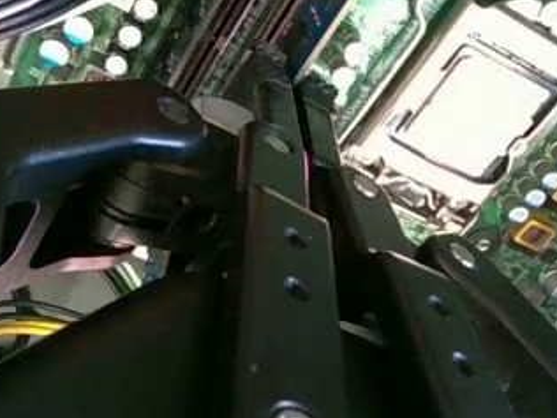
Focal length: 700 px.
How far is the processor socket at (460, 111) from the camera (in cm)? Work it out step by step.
Real size ≈ 5.6 cm
Edge pixels: (401, 175), (542, 25)
Apparent size = √((542 - 401)² + (175 - 25)²) = 206 px
Depth = focal length · real size / apparent size = 700 · 5.6 / 206 = 19.0 cm
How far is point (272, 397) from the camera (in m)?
0.066
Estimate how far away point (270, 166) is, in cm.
11.2
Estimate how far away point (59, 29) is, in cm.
18.6
